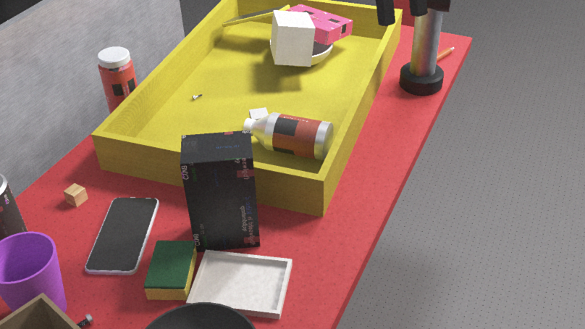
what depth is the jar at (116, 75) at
It's about 1120 millimetres away.
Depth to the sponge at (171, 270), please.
Somewhere near 869 millimetres.
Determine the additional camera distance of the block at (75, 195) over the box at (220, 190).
The block at (75, 195) is farther by 144 millimetres.
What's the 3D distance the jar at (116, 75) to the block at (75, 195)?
Close to 238 millimetres.
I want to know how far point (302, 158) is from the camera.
Roughly 1097 millimetres.
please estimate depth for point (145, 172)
About 1058 millimetres from the camera.
